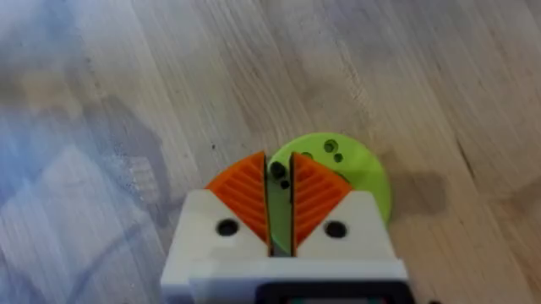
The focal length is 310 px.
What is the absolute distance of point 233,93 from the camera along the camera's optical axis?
0.760 feet

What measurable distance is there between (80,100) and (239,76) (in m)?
0.12

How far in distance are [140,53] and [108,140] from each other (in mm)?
70

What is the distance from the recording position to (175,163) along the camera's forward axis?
22.8 cm

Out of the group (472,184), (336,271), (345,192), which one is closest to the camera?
(336,271)

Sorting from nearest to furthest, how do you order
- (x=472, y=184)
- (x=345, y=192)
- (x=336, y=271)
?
(x=336, y=271), (x=345, y=192), (x=472, y=184)

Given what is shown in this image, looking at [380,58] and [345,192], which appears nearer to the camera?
[345,192]

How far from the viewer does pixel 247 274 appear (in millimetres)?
108

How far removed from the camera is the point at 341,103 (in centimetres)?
23.0

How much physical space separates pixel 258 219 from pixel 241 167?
3.8cm

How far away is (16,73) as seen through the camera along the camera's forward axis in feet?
0.77

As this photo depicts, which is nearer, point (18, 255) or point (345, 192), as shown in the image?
point (345, 192)

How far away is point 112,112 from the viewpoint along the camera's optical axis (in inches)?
9.14

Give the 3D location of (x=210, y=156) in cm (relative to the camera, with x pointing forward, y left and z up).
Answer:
(22.8, 4.7, -0.7)

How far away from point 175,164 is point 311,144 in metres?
0.10

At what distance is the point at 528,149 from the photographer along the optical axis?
22.6 centimetres

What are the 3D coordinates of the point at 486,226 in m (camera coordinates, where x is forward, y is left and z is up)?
(0.222, -0.153, -0.057)

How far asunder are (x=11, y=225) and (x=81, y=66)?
0.13 meters

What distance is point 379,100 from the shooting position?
230mm

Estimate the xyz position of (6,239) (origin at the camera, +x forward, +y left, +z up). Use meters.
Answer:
(0.226, 0.196, -0.068)

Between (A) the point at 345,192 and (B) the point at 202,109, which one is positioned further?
(B) the point at 202,109

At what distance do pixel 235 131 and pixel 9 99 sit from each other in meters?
0.17

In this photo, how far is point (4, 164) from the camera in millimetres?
230
